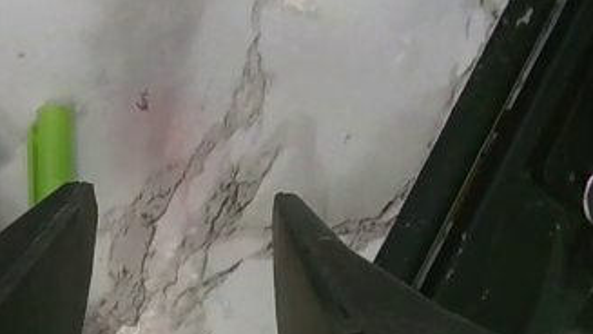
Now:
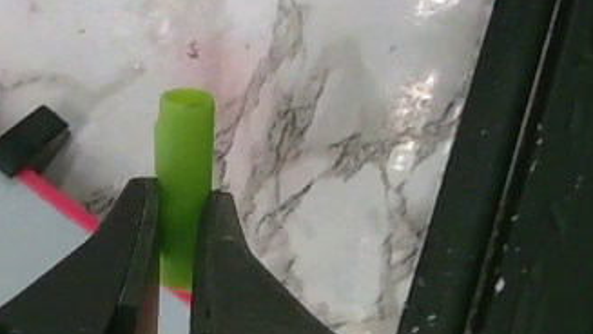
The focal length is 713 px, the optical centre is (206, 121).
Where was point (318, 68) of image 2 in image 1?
[271, 143]
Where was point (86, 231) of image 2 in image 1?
hidden
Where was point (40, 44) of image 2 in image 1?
out of view
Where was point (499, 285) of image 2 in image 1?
out of view
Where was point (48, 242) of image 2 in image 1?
out of view
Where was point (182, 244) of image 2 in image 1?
on the gripper
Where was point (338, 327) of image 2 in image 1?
out of view
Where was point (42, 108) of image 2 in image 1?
out of view
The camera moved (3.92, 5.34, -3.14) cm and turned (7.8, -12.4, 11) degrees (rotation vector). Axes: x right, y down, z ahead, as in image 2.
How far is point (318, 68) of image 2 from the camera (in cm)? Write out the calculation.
Same point in image 1: (271, 143)
Lens distortion: small
Corrected for the turn = (271, 143) rotated by (-7.8, 12.4, -11) degrees = (446, 215)
Parallax in y = 215 - 68 = 147 px
Pixels from centre = 215 - 121 = 94 px
Depth = (focal length * move down - pixels from centre * move ahead) / parallax = (713 * 5.34 - 94 * (-3.14)) / 147 = (3807.42 - (-295.16)) / 147 = 4102.58 / 147 = 27.9 cm
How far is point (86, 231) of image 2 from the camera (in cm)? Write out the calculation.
Same point in image 1: hidden, so can't triangulate
Depth ~ 24.4 cm
